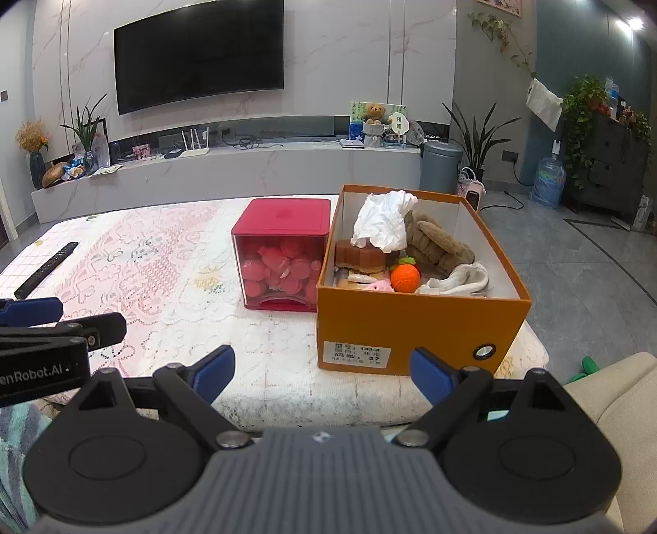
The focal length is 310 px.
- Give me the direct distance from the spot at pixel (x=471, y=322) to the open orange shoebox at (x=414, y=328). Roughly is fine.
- About 6 cm.
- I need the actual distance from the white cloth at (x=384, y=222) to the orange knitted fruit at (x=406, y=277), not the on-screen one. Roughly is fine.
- approx 8 cm
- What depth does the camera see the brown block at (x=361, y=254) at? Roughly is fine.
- Estimated at 41 cm.
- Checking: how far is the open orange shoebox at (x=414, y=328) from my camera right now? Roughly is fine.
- It's 27 cm away.
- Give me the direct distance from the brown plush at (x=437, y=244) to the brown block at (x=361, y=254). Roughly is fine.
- I'd say 10 cm.
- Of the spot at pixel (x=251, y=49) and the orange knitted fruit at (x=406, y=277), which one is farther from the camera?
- The spot at pixel (x=251, y=49), by depth.
